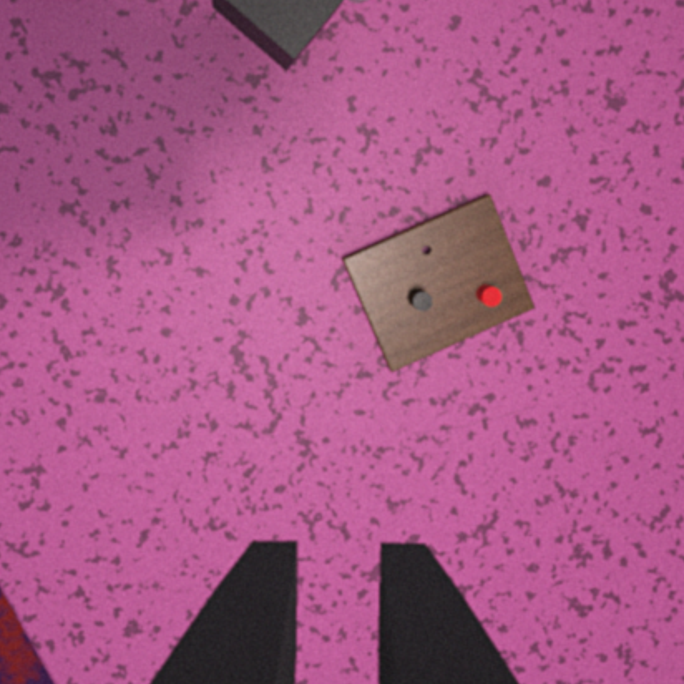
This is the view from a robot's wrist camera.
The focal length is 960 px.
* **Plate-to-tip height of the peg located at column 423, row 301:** 1.4 centimeters
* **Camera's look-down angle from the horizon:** 78 degrees
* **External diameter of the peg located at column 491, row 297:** 0.8 centimeters
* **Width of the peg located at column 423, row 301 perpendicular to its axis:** 0.8 centimeters
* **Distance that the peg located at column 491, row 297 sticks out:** 1.1 centimeters
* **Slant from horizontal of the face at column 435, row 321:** 0 degrees
